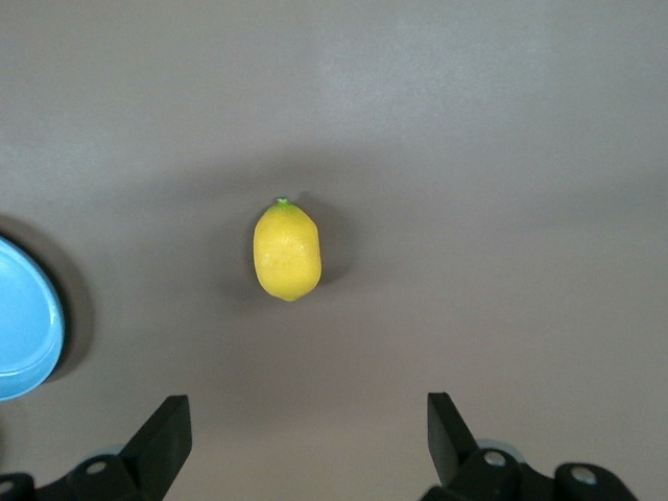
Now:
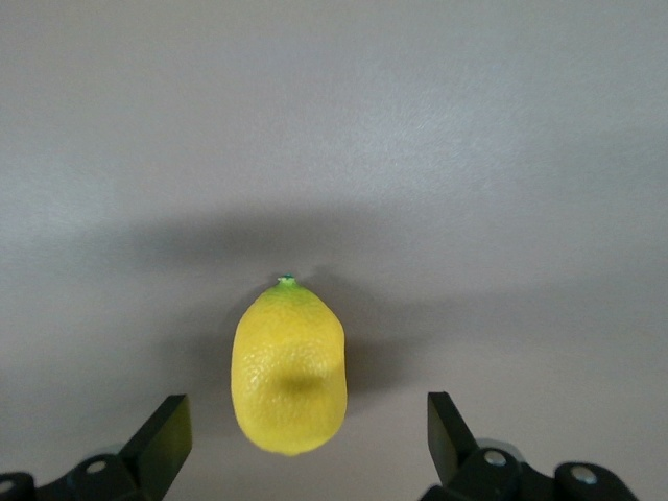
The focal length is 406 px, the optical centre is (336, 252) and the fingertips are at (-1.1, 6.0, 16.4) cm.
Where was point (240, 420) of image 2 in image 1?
[259, 277]
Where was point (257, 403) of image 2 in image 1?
[268, 267]
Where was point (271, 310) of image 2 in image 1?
[274, 216]
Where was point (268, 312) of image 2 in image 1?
[272, 218]
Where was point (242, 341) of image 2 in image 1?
[259, 234]
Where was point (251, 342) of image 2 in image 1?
[263, 234]
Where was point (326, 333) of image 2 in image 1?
[306, 229]
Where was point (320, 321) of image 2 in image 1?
[302, 222]
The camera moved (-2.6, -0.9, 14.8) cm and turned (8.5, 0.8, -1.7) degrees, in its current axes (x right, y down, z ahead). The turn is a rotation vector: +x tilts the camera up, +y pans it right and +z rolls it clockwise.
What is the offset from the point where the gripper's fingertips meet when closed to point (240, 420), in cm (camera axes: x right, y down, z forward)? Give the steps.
Same point in image 1: (259, 277)
Lens distortion: small
Without the rotation = (259, 277) rotated by (-8.5, -0.8, 1.7) degrees = (250, 336)
Parallax in y = 336 − 420 = -84 px
Pixels from centre = 336 − 252 = 84 px
Depth = (focal length × move down − pixels from centre × move ahead) / parallax = (406 × (-0.9) − 84 × 14.8) / (-84) = (-365.4 − 1243.2) / (-84) = -1608.6 / (-84) = 19.1 cm
Right of the camera = (x − centre x) × depth / focal length = (240 − 336) × 19.1 / 406 = -4.5 cm
Down from the camera = (y − centre y) × depth / focal length = (420 − 252) × 19.1 / 406 = 7.9 cm
Offset = (right, down, depth) − fingertips = (-4.5, 7.9, 19.1) − (-1.1, 6.0, 16.4) = (-3.4, 1.9, 2.7) cm
Between the fingers? no
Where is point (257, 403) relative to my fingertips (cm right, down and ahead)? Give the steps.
Same point in image 1: (268, 267)
Lens distortion: small
Without the rotation = (268, 267) rotated by (-8.5, -0.8, 1.7) degrees = (260, 326)
Parallax in y = 326 − 403 = -77 px
Pixels from centre = 326 − 252 = 74 px
Depth = (focal length × move down − pixels from centre × move ahead) / parallax = (406 × (-0.9) − 74 × 14.8) / (-77) = (-365.4 − 1095.2) / (-77) = -1460.6 / (-77) = 19.0 cm
Right of the camera = (x − centre x) × depth / focal length = (257 − 336) × 19.0 / 406 = -3.7 cm
Down from the camera = (y − centre y) × depth / focal length = (403 − 252) × 19.0 / 406 = 7.1 cm
Offset = (right, down, depth) − fingertips = (-3.7, 7.1, 19.0) − (-1.1, 6.0, 16.4) = (-2.6, 1.1, 2.6) cm
Between the fingers? no
